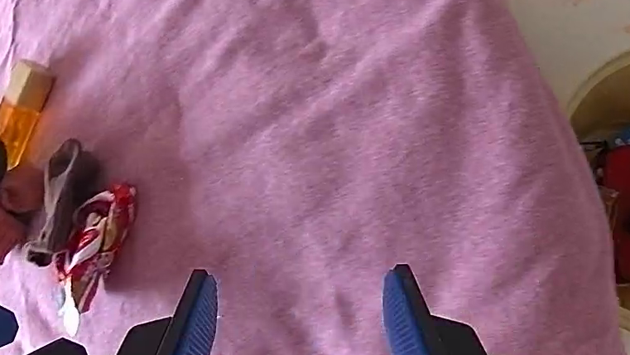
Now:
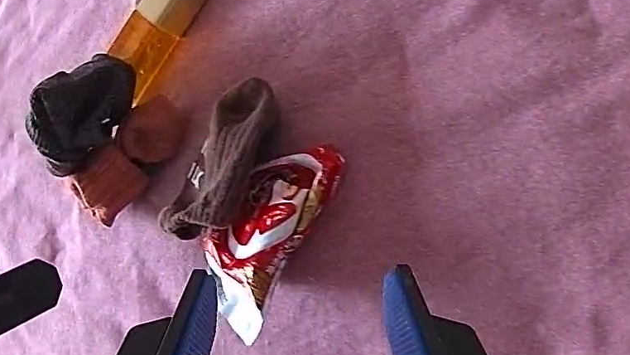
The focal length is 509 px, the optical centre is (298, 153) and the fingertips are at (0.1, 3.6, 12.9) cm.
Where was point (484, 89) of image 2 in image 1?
[227, 120]
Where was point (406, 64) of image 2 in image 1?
[180, 110]
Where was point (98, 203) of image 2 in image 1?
out of view
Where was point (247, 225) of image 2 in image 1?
[73, 249]
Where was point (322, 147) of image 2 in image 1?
[119, 184]
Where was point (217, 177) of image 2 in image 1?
[49, 216]
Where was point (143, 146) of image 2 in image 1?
[14, 200]
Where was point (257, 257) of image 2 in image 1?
[73, 272]
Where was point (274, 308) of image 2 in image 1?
[104, 313]
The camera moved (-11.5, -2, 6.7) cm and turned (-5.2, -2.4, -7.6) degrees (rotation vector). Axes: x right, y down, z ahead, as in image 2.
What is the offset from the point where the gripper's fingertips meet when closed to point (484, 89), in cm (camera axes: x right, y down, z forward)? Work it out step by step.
Same point in image 1: (227, 120)
Lens distortion: small
Corrected for the turn = (227, 120) rotated by (5.2, 2.4, 7.6) degrees = (256, 66)
Parallax in x = 256 - 484 = -228 px
Pixels from centre = 256 - 298 = -42 px
Depth = (focal length * move right - pixels from centre * move ahead) / parallax = (509 * (-11.5) - (-42) * 6.7) / (-228) = (-5853.5 - (-281.4)) / (-228) = -5572.1 / (-228) = 24.4 cm
Right of the camera ~ 9.4 cm
Down from the camera ~ -3.3 cm
From the fingertips = (right, down, depth) - fingertips = (9.4, -3.3, 24.4) - (0.1, 3.6, 12.9) = (9.3, -6.9, 11.5) cm
Would the fingertips close on that exact spot? no
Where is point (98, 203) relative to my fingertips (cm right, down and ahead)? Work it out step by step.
Same point in image 1: out of view, so can't triangulate
Depth ~ 28.9 cm
Right of the camera ~ -12.0 cm
Down from the camera ~ 3.0 cm
From the fingertips = (right, down, depth) - fingertips = (-12.0, 3.0, 28.9) - (0.1, 3.6, 12.9) = (-12.1, -0.6, 16.0) cm
Would the fingertips close on that exact spot? no
